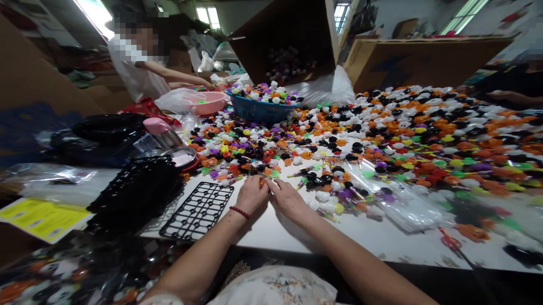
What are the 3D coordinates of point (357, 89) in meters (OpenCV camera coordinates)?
(0.644, -0.610, 0.965)

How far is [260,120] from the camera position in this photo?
2.094 feet

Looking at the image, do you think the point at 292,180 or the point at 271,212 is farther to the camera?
the point at 292,180

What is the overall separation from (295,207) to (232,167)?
268mm

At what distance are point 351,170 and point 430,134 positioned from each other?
14.89 inches

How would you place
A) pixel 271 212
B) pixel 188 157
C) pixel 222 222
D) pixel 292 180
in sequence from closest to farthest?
pixel 222 222, pixel 271 212, pixel 292 180, pixel 188 157

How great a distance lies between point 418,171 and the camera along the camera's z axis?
1.583ft

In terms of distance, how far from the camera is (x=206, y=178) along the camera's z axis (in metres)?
0.50

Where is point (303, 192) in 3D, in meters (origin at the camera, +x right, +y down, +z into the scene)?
(0.119, 0.176, 0.449)

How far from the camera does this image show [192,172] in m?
0.50

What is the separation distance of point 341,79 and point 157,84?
1312 millimetres

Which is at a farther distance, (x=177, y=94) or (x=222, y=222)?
(x=177, y=94)

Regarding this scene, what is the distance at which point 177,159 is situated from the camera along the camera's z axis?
537mm

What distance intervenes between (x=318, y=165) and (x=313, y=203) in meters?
0.21

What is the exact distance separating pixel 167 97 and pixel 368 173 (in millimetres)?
1089

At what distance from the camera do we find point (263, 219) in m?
0.38

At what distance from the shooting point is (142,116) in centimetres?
54.7

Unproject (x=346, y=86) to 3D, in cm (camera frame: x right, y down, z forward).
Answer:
(46.6, -52.7, 79.7)

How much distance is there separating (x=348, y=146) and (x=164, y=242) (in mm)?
1017

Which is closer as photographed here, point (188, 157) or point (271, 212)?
point (271, 212)

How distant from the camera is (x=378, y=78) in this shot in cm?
89.4

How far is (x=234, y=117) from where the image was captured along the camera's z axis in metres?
0.73

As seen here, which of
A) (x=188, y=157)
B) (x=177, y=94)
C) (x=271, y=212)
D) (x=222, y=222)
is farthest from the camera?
(x=177, y=94)
